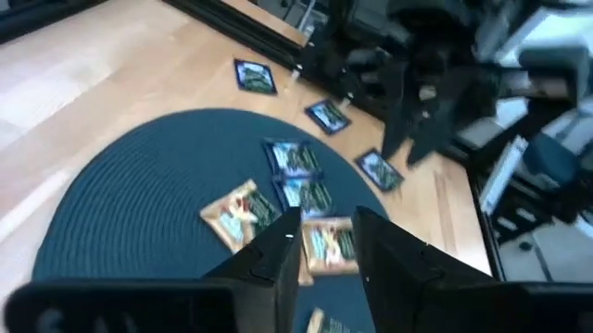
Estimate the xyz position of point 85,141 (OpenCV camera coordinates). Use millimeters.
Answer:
(-219, -28, 305)

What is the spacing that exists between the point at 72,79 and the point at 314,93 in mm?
355

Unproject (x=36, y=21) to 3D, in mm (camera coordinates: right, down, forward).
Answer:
(-321, -181, 364)

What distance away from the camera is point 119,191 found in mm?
290

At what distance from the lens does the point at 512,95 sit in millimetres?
224

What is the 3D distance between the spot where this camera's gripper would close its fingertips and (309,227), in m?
0.26

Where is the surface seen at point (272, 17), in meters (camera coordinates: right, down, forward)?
(-0.057, -0.329, 0.642)

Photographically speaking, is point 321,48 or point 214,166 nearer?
point 214,166

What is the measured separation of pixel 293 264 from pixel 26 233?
26.8cm

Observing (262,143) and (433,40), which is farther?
(262,143)

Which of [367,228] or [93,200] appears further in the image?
[93,200]

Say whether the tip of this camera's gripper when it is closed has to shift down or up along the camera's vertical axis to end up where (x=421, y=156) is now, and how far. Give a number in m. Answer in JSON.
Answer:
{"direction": "up", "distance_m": 0.029}

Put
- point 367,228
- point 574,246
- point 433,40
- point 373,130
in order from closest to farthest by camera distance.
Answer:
point 367,228 → point 433,40 → point 373,130 → point 574,246

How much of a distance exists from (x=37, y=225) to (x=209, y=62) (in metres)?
0.32

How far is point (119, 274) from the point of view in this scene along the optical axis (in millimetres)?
248

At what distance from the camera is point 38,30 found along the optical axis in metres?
0.37

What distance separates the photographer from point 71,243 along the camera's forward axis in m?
0.25

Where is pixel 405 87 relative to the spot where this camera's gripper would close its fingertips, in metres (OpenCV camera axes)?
(0.080, -0.089, 0.145)

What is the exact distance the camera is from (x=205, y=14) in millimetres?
530

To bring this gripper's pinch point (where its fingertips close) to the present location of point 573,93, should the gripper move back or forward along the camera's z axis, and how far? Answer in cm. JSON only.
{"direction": "forward", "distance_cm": 8.2}

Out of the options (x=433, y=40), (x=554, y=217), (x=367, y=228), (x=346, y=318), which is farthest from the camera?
(x=554, y=217)

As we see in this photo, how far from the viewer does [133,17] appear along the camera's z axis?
45.9 centimetres

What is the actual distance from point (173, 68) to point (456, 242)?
496mm

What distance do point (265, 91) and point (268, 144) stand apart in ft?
0.39

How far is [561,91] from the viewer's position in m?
0.20

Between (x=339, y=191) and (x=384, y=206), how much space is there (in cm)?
7.5

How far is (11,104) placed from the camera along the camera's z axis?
29.6 cm
